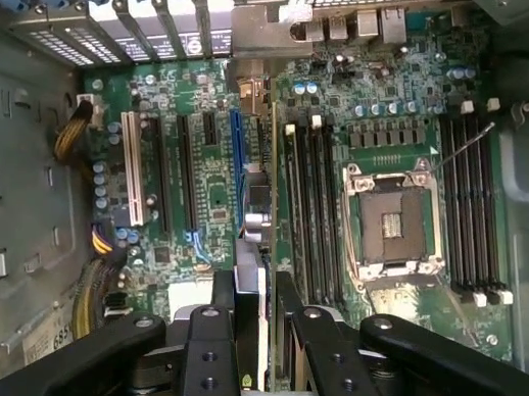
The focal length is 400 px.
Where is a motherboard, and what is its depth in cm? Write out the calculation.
Position in the image: (391, 220)
Edge pixels: (94, 211), (501, 183)
Size in the image = sqrt((501 - 94)^2 + (211 - 183)^2) = 408 px
Actual size: about 32.1 cm
Depth = focal length * actual size / size in the image = 400 * 32.1 / 408 = 31.5 cm
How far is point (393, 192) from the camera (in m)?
0.31
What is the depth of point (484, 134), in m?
0.31
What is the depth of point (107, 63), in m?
0.30
